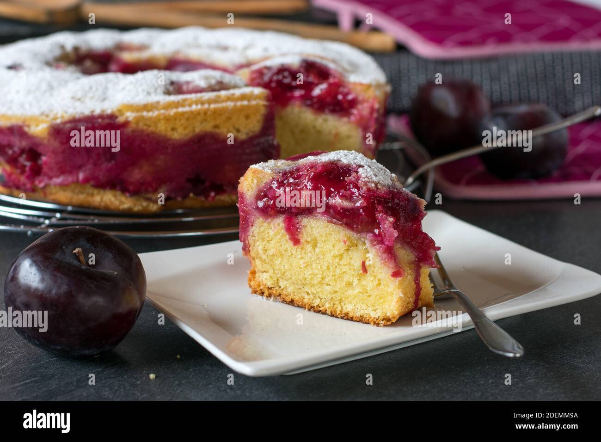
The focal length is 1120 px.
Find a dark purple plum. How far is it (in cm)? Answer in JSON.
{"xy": [77, 290], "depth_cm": 43.9}
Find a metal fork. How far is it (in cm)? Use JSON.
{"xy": [478, 317], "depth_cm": 44.8}
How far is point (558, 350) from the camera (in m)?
0.48
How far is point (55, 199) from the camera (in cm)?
63.0
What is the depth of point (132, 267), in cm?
45.8
